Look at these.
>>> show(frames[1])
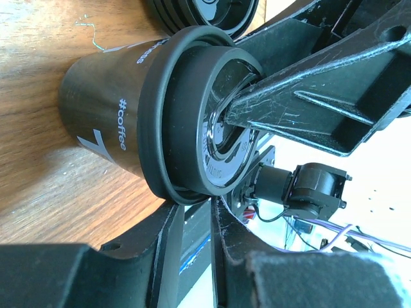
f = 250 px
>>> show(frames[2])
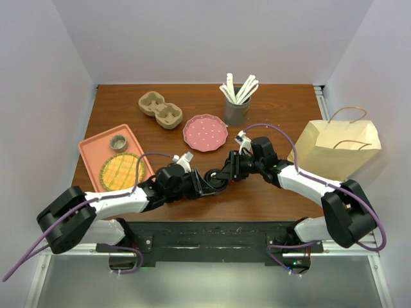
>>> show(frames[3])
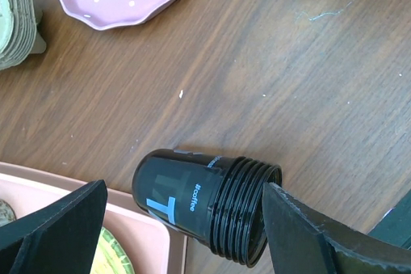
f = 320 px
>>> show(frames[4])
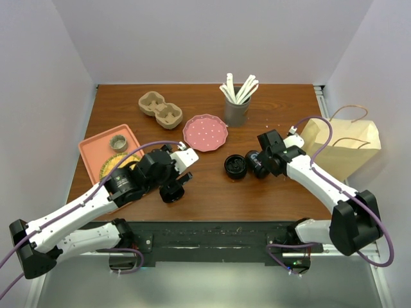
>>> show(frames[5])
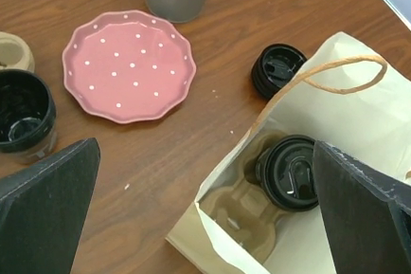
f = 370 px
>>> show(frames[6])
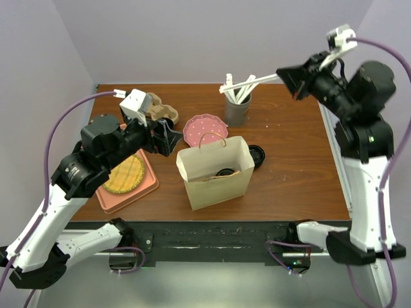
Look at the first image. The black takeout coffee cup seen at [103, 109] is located 2.7 inches from the end effector's fingertips.
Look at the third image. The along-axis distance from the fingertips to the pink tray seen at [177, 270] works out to 1.3 inches.
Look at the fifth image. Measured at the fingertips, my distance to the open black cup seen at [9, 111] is 15.5 inches.
